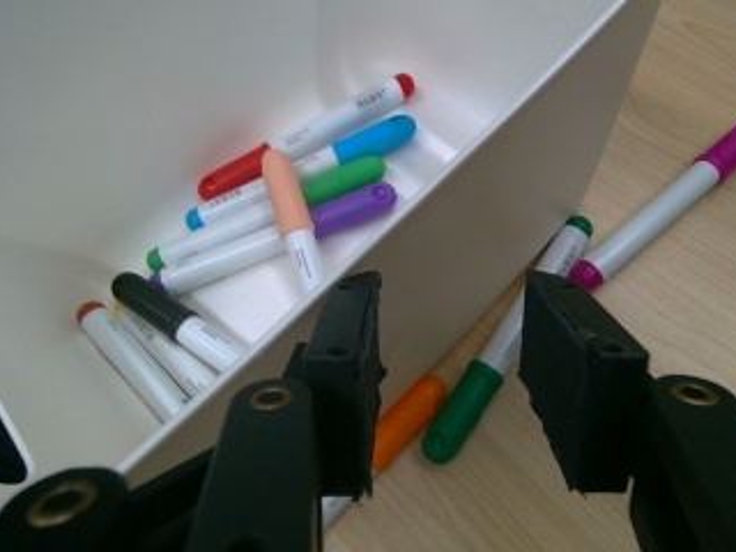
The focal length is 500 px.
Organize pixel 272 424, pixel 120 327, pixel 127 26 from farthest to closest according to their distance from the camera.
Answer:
pixel 120 327 > pixel 127 26 > pixel 272 424

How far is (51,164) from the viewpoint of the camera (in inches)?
9.13

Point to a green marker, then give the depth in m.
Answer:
(461, 405), 0.211 m

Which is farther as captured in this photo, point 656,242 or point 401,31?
point 401,31

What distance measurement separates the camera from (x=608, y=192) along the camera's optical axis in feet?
0.83

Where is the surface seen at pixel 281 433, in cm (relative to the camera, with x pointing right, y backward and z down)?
(-1.0, -6.3, 1.9)

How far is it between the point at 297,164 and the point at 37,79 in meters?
0.12

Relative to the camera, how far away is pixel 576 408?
7.2cm

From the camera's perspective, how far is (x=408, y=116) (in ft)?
0.89

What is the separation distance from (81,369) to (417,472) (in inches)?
6.05

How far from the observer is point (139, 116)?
0.24 m

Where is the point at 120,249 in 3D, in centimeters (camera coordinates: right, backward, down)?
(-12.9, -27.4, -1.4)

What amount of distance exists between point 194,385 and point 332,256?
9.0 cm

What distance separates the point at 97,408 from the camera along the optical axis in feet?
0.70

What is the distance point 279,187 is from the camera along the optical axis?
0.828 ft

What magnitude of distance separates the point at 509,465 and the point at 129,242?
8.72 inches

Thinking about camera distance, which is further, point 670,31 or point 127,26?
point 670,31

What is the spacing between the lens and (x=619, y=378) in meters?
0.07
